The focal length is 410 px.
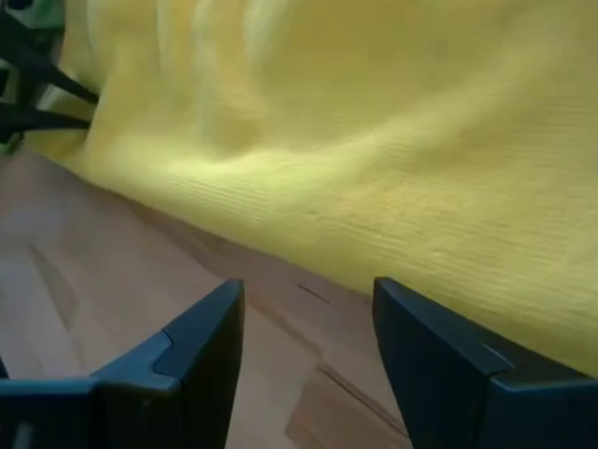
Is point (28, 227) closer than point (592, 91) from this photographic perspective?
No

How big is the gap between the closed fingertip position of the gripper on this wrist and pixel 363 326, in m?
0.055

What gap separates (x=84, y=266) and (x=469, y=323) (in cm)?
28.8

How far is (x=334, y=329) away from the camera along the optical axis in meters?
0.163

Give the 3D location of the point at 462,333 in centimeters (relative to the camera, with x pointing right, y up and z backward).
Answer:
(2.9, -2.0, -7.5)

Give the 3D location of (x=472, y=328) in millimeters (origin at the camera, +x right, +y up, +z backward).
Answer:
(32, -19, -77)

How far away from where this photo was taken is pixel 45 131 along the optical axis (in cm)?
28.9

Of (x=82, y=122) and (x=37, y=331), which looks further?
(x=37, y=331)

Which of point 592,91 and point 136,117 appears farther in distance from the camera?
point 136,117

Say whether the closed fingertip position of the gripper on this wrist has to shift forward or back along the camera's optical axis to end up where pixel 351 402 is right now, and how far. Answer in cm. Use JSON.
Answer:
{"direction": "forward", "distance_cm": 4.6}

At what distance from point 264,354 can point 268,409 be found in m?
0.024

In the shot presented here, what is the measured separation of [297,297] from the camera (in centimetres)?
17.6

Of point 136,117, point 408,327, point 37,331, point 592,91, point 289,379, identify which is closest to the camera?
point 408,327

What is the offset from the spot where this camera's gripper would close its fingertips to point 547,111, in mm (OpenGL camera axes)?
(69, 52, -13)

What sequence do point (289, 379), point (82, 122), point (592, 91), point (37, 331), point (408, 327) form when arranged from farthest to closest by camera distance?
point (37, 331), point (82, 122), point (289, 379), point (592, 91), point (408, 327)

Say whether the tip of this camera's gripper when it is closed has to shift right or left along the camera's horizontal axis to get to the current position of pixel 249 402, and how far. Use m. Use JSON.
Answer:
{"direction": "left", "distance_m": 0.026}

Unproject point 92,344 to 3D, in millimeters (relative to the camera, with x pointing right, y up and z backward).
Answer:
(-145, -85, -275)

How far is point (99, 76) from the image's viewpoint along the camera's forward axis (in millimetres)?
268

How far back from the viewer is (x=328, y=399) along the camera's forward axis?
16.2 cm

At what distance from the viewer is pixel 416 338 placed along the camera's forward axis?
8.2 cm

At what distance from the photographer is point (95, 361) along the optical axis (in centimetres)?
27.0

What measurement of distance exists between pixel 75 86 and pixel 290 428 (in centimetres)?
25.9

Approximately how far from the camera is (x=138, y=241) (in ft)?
0.825

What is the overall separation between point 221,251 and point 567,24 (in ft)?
0.529

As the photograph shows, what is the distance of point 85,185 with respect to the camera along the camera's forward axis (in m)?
0.304

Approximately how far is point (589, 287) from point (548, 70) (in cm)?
6.3
